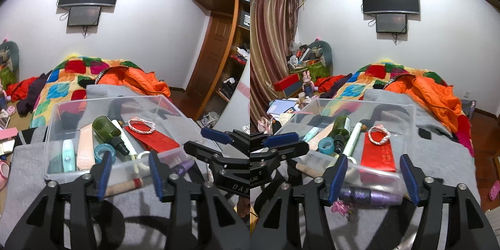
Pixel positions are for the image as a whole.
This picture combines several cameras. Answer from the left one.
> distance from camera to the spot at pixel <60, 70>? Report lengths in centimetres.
The camera is 63 cm from the spot at pixel <60, 70>.
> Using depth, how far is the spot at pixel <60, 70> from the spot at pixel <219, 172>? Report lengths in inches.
34 in or so.
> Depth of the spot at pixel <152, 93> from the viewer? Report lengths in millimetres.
Depth: 484 mm.
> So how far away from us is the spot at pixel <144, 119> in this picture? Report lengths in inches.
Estimated at 11 in.
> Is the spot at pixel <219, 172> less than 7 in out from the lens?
Yes.
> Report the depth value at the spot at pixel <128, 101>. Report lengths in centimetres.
I'd estimate 26 cm.
